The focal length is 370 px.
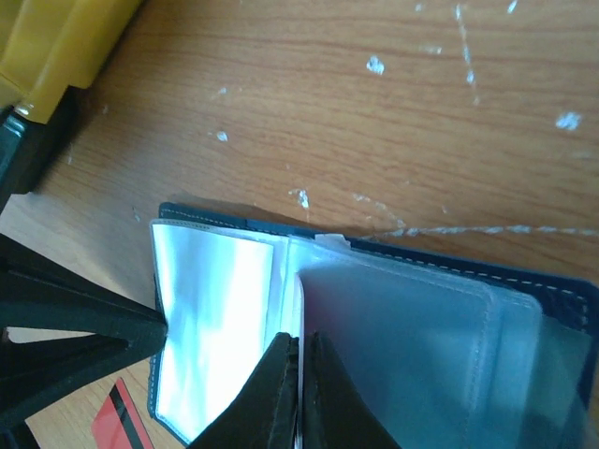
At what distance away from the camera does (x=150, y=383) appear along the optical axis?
0.573 feet

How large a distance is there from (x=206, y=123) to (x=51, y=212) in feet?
0.573

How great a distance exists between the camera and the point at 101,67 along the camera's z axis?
210mm

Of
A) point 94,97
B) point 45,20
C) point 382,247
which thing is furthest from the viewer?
point 94,97

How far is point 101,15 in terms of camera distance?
158 millimetres

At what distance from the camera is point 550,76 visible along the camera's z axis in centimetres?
8.2

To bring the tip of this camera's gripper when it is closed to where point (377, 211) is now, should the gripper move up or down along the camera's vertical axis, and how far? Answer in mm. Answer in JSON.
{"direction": "up", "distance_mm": 36}

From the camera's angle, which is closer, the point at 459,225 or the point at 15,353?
the point at 459,225

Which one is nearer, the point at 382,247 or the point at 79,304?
the point at 382,247

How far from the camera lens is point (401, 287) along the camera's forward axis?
0.329ft

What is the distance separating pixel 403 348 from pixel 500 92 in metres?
0.071

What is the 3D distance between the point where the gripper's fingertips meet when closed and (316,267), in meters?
0.028

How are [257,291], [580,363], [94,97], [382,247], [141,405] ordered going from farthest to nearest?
[94,97], [141,405], [257,291], [382,247], [580,363]

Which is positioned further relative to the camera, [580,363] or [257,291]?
[257,291]

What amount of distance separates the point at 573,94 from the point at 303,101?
75 millimetres

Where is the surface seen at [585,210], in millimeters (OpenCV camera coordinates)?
(62, -3, 79)

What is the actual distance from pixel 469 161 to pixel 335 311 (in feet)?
0.187

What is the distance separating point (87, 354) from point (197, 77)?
0.125m

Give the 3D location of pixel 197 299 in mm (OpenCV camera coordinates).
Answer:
(-42, 32, 151)

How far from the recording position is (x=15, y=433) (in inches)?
11.26

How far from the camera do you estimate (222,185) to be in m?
0.148

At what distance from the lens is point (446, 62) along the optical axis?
0.314 feet

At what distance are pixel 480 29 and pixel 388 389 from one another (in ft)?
0.325

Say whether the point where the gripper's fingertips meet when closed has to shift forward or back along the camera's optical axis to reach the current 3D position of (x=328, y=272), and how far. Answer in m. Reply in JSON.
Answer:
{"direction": "forward", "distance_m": 0.018}

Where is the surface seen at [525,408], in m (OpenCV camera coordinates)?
(0.053, 0.044, 0.085)

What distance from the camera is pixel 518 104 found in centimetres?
8.6

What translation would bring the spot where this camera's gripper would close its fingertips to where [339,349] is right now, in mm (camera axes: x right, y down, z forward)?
(11, 6, 16)
